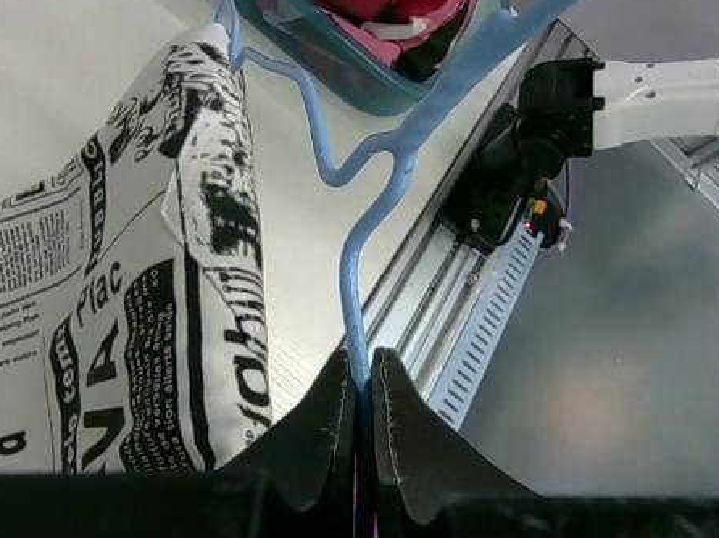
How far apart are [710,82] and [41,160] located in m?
0.53

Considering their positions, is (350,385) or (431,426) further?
(350,385)

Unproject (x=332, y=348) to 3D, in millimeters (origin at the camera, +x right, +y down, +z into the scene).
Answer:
(-22, 67, 526)

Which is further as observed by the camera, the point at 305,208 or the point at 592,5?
the point at 592,5

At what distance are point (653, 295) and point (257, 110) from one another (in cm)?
51.3

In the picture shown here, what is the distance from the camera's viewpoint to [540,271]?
67.1 centimetres

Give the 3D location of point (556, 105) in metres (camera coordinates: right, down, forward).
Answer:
(0.173, -0.143, 0.553)

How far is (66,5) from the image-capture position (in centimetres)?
51.5

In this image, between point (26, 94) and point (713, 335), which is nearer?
point (26, 94)

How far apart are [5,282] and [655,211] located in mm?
745

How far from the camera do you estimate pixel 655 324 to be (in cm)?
73.6

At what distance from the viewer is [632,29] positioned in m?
0.81

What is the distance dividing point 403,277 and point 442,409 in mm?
124

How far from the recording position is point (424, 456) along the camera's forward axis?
0.08 metres

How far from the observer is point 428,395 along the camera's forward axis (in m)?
0.55

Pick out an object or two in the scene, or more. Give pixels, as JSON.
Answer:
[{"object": "light-blue hanger", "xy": [350, 287]}]

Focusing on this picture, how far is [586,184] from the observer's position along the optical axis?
762 mm

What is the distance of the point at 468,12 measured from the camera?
55.8 centimetres
